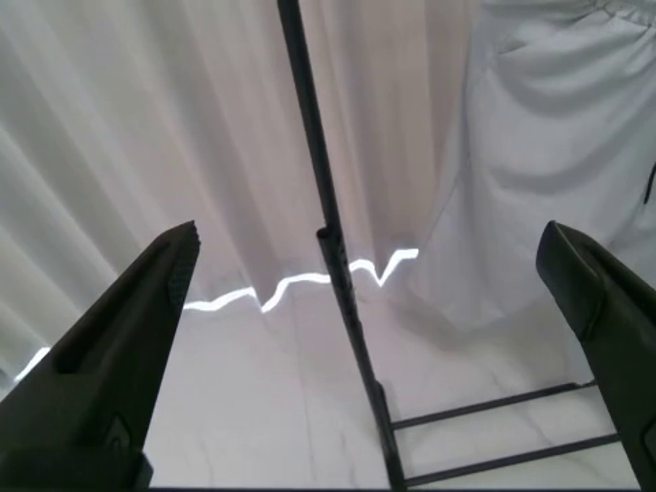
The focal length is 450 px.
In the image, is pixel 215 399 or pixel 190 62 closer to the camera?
pixel 190 62

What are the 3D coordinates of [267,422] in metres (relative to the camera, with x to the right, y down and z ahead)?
(-0.169, 0.495, 1.240)

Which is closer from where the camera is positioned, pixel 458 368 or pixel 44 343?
pixel 458 368

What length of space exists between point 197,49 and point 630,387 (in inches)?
44.87

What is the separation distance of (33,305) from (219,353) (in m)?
0.603

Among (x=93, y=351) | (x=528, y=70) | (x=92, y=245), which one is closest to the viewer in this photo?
(x=93, y=351)

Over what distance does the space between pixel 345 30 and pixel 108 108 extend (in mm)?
599

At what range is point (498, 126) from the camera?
66.3 cm

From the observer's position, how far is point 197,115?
113.8 cm

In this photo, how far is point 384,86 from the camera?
1.136 meters

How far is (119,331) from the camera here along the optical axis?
0.397ft

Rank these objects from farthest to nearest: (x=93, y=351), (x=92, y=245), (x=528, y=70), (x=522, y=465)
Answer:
(x=92, y=245) > (x=522, y=465) > (x=528, y=70) > (x=93, y=351)

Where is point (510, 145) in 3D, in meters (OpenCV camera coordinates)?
(0.274, -0.151, 0.661)

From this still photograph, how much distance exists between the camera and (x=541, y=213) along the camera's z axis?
0.671 metres

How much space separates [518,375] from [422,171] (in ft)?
2.075

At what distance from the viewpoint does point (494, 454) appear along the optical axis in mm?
1056

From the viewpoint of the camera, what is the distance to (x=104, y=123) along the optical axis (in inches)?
43.35

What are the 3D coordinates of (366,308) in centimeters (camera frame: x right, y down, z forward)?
(12.8, 20.3, 144.9)

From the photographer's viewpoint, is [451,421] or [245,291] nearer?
[451,421]

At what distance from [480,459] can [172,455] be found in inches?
32.07

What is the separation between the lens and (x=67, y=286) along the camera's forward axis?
137.2 cm

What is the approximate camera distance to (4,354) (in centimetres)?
147.2
